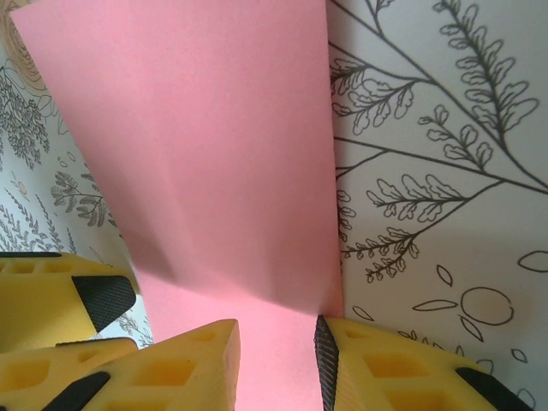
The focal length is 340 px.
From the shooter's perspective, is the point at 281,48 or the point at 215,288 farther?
the point at 215,288

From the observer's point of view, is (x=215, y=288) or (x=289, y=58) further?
(x=215, y=288)

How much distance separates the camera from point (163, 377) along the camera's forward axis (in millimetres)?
71

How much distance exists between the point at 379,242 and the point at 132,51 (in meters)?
0.080

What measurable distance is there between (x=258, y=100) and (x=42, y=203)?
159mm

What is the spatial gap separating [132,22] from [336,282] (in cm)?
8.4

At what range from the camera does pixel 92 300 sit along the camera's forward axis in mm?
140

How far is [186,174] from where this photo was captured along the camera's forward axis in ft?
0.321

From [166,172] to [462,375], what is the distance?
90 millimetres

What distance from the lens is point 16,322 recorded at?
0.416 feet

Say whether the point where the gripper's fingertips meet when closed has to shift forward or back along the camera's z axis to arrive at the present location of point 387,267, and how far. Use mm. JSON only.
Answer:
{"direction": "back", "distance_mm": 18}

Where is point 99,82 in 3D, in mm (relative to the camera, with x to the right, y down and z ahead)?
(-54, -37, 100)

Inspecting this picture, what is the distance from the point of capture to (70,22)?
95 mm

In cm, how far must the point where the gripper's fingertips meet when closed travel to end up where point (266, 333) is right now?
1.5

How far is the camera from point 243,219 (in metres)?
0.093

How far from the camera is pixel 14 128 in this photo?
0.528 feet

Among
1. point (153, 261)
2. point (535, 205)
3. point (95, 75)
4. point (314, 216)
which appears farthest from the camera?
point (153, 261)

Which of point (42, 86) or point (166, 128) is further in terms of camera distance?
point (42, 86)

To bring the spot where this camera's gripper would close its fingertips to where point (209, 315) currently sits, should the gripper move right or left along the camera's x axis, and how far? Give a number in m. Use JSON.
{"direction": "left", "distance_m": 0.026}

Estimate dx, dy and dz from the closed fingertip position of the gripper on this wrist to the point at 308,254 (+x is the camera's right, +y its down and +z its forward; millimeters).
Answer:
(7, -23, -8)

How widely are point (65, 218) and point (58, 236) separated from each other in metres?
0.021

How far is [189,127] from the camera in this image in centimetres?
9.0

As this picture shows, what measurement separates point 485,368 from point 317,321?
0.040 metres

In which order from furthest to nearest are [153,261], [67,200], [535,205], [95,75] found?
[67,200] → [153,261] → [95,75] → [535,205]

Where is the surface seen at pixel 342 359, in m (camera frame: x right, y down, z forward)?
(0.013, 0.031, 0.068)

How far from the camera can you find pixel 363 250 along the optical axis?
7.7cm

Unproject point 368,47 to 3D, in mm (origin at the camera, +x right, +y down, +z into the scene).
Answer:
(17, -29, 61)
